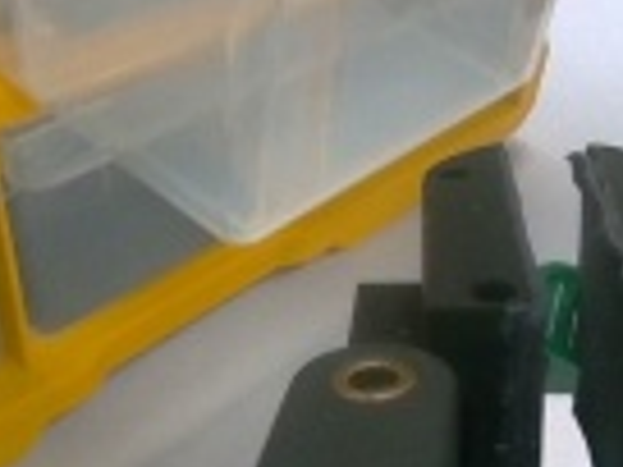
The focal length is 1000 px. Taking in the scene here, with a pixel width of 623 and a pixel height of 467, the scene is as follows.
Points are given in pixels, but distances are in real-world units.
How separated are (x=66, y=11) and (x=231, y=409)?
156mm

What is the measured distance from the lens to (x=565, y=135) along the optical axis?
48.0 centimetres

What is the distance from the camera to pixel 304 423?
73 millimetres

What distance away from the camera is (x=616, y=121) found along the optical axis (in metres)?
0.496

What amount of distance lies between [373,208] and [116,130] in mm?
185

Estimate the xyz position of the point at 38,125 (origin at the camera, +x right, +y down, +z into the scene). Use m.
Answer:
(-0.065, -0.026, 0.261)

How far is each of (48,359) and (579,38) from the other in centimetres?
37.1

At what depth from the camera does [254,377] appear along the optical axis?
34.2 centimetres

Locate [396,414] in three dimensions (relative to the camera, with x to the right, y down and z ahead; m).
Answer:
(0.006, 0.013, 0.073)

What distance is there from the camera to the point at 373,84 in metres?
0.217

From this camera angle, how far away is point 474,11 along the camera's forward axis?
235 mm

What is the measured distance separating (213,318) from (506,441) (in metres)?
0.282

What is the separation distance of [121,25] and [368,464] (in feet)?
0.496

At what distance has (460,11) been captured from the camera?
23.0 cm

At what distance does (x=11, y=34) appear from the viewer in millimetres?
234

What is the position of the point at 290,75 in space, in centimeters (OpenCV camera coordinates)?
(-0.3, -2.9, 19.2)

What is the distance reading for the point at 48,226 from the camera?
294 mm

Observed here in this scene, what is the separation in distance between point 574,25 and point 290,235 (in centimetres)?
28.9
